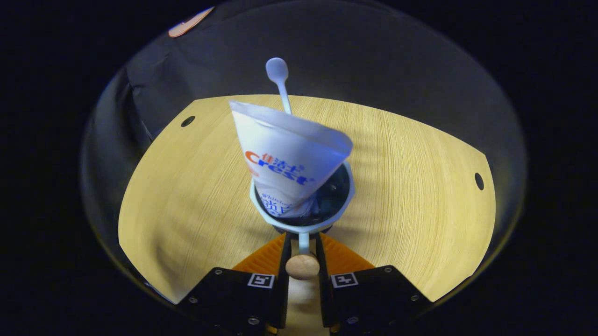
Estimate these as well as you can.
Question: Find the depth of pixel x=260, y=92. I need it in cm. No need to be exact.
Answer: About 33 cm.

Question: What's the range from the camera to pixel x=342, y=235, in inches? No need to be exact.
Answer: About 7 in.

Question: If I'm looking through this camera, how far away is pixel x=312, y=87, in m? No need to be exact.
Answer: About 0.28 m.

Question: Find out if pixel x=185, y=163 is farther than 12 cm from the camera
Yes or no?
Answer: Yes.

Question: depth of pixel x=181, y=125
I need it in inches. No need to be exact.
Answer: About 13 in.

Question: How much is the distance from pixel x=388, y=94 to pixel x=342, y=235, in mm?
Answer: About 303 mm.

